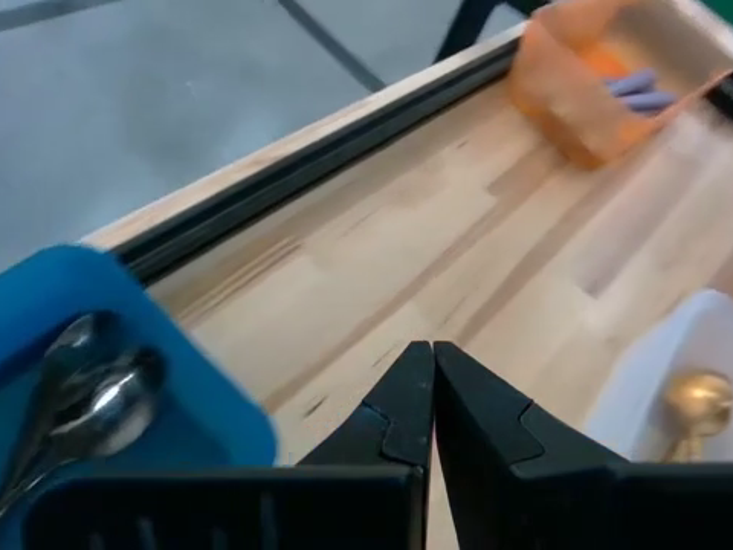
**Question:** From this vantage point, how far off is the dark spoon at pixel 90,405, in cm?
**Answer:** Maybe 20.8 cm.

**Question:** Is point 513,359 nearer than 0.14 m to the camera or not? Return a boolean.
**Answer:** false

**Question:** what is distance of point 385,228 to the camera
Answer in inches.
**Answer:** Close to 12.9 in.

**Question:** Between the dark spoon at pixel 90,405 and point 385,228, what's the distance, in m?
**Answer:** approx 0.193 m

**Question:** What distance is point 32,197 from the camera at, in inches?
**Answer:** It's 47.6 in away.

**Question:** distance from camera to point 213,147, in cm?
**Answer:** Point 213,147 sits about 140.7 cm away.

